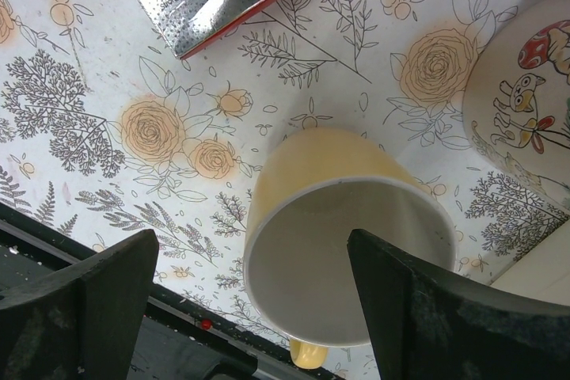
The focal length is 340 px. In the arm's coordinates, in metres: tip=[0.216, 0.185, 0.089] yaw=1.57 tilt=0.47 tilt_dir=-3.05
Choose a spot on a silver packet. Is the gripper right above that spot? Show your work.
Silver packet: pixel (201, 19)
Where the gripper would land: (252, 235)
Offset right in the picture ≈ -0.023 m
Offset up in the picture ≈ 0.088 m
Picture right, in the arm's axes = (cos(yaw), sin(yaw)) = (cos(1.57), sin(1.57)) = (0.001, 1.000)
Picture up, in the arm's axes = (-sin(yaw), cos(yaw)) = (-1.000, 0.001)
Move = offset right · picture right + offset up · picture up = -0.023 · (0.001, 1.000) + 0.088 · (-1.000, 0.001) = (-0.088, -0.023) m
Goal = tip + move = (0.216, 0.185) + (-0.088, -0.023) = (0.128, 0.162) m
Length of the move = √((-0.088)² + (-0.023)²) = 0.091 m
Lined up (within 0.02 m)? 0.091 ≥ 0.02, so no
